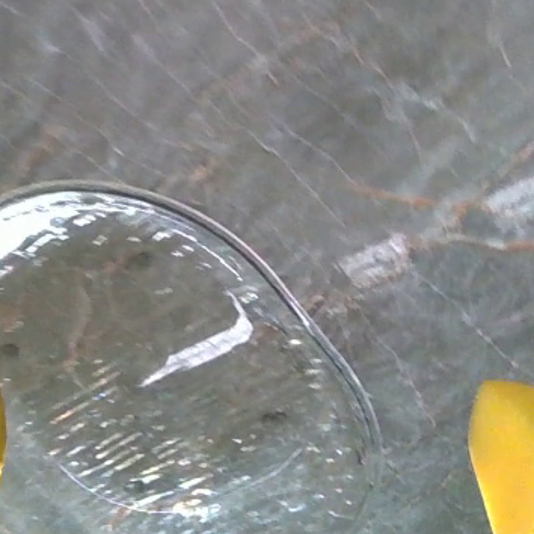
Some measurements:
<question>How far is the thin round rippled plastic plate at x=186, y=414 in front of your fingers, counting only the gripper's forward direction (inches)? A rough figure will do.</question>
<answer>3</answer>
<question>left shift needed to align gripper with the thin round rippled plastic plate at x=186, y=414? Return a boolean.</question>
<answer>True</answer>
